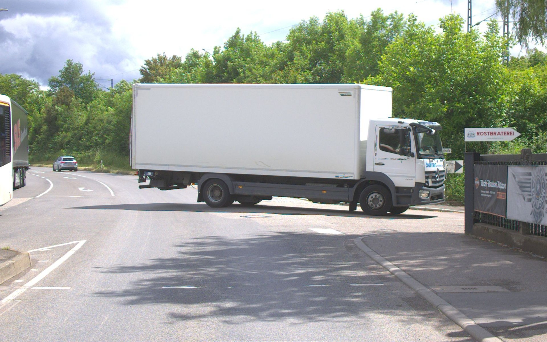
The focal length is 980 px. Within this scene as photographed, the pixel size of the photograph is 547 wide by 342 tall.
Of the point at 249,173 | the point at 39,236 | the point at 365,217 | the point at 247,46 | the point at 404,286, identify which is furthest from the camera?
the point at 247,46

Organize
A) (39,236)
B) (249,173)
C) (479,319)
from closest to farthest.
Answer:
(479,319) < (39,236) < (249,173)

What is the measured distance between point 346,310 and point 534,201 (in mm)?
5655

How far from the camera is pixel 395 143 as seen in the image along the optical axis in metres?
27.3

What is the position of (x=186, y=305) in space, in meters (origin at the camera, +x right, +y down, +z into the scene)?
(-0.84, 1.35, 9.64)

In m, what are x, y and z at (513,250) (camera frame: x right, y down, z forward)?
(3.54, 1.21, 14.26)

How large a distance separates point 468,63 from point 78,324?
1140 inches

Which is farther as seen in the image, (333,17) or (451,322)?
(333,17)

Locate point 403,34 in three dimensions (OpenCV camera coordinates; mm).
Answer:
(5634, -5643, 41619)

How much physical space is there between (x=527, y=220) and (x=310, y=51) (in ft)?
119

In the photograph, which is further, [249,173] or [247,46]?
[247,46]

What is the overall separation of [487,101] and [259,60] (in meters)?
22.9

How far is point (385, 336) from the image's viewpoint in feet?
26.6

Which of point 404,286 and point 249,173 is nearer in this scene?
point 404,286

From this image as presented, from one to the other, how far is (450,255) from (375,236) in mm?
4800

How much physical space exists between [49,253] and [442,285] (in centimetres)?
652

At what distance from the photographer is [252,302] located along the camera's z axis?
9.86m

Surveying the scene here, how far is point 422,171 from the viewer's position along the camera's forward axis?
83.1 feet

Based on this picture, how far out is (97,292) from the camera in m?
10.6

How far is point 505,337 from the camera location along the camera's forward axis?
7.72 meters

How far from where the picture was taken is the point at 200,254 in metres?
14.6

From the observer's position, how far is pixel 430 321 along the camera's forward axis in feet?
28.6

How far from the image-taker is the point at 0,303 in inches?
382
